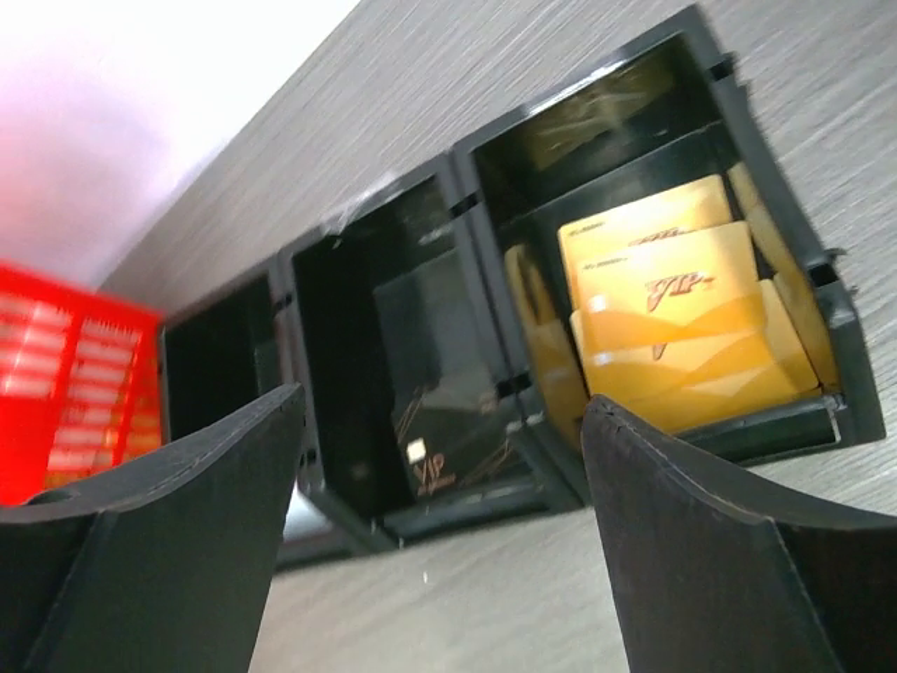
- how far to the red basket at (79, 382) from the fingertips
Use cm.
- 31.6 centimeters
